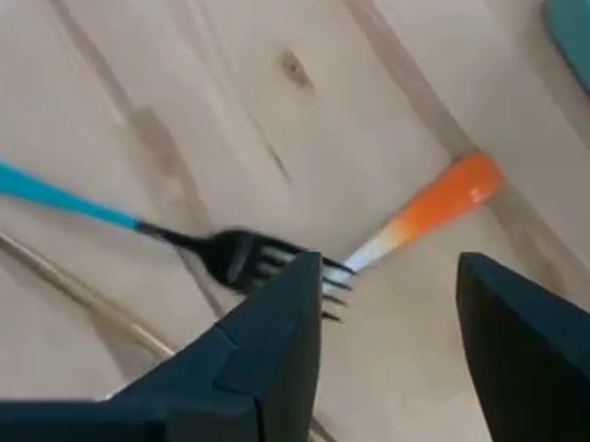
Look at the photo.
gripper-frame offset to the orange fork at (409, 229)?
right 1.5 cm, down 4.9 cm, forward 12.9 cm
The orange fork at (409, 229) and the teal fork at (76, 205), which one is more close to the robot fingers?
orange fork
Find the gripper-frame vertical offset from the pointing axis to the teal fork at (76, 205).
down 3.6 cm
